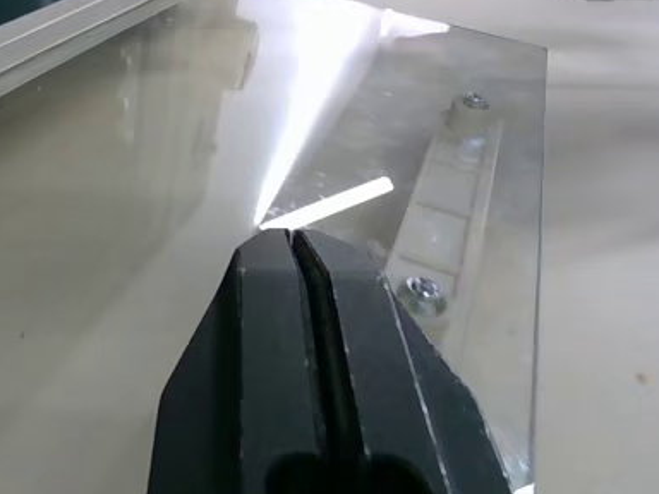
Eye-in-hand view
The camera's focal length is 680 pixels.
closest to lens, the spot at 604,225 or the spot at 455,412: The spot at 455,412
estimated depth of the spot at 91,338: 15.7 centimetres
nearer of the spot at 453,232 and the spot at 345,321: The spot at 345,321
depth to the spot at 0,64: 16.7 centimetres
